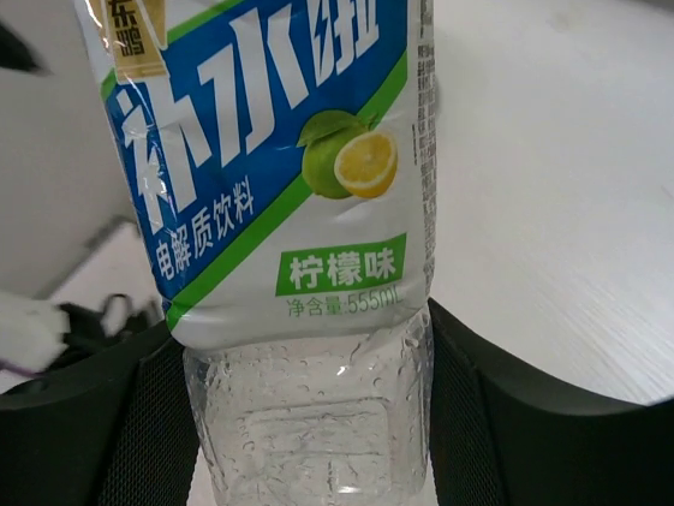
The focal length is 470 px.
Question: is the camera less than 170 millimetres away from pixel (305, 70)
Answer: Yes

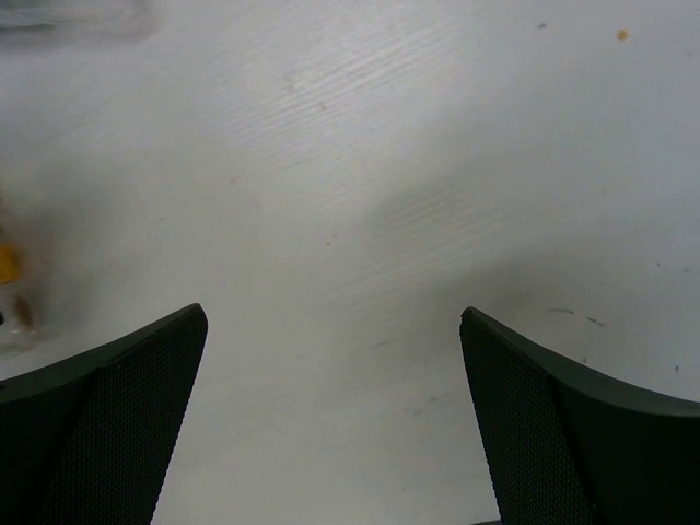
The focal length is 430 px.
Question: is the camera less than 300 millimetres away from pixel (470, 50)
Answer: Yes

